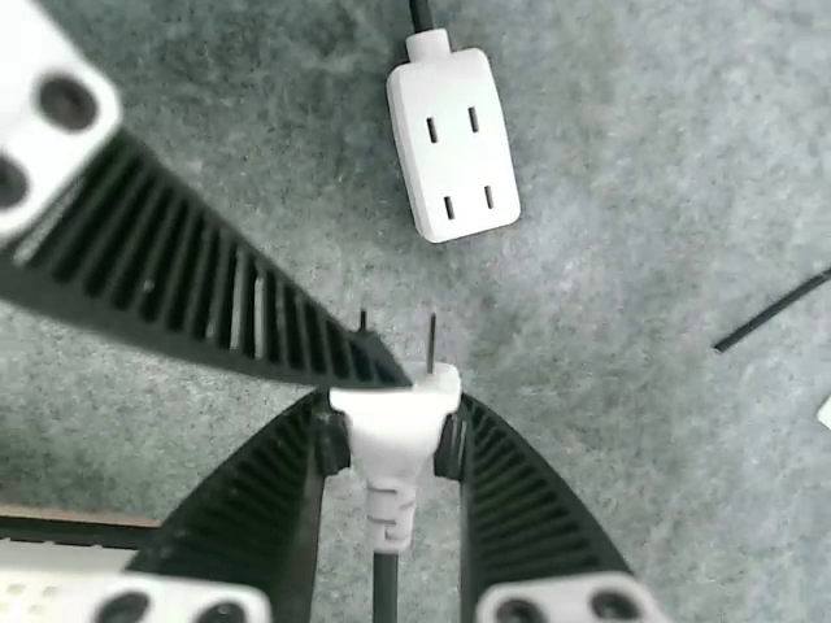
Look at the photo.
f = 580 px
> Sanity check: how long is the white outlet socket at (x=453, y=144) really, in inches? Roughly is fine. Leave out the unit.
2
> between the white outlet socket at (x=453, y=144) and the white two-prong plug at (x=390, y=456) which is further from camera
white outlet socket
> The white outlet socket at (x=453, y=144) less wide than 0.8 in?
No.
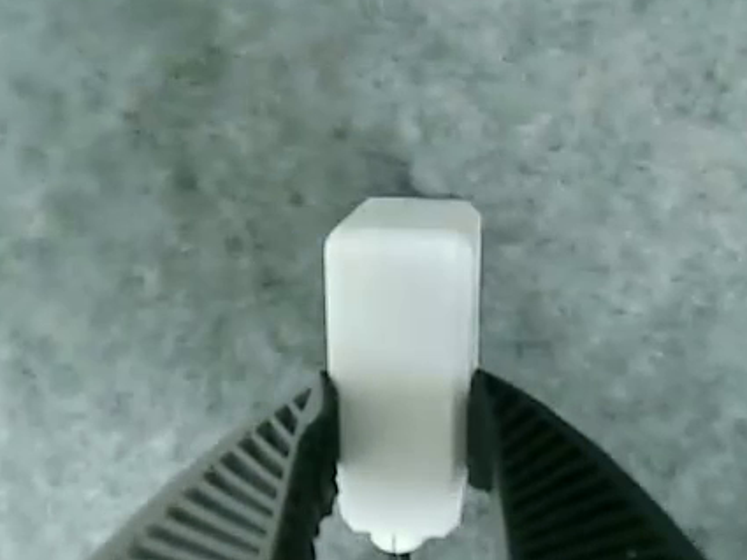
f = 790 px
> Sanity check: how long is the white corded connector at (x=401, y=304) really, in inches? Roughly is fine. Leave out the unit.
2
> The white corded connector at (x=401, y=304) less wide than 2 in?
Yes.
